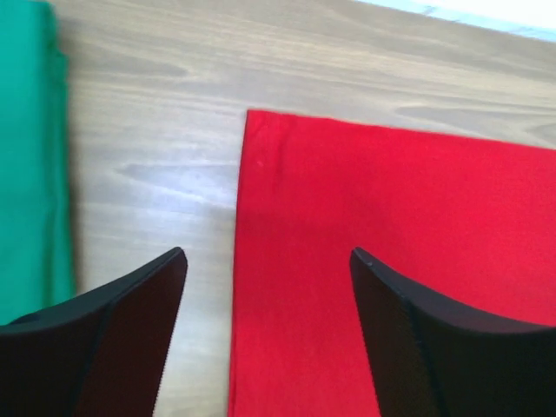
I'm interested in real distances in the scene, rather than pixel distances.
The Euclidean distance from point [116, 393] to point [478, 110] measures 10 inches.
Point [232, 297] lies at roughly 9 inches from the camera.
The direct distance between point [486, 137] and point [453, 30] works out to 3 inches.
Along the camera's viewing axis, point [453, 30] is 9 inches out.
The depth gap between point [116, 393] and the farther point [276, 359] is 6 inches.
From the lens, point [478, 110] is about 9 inches away.
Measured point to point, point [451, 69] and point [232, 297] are 9 inches apart.
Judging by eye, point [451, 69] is 9 inches from the camera.
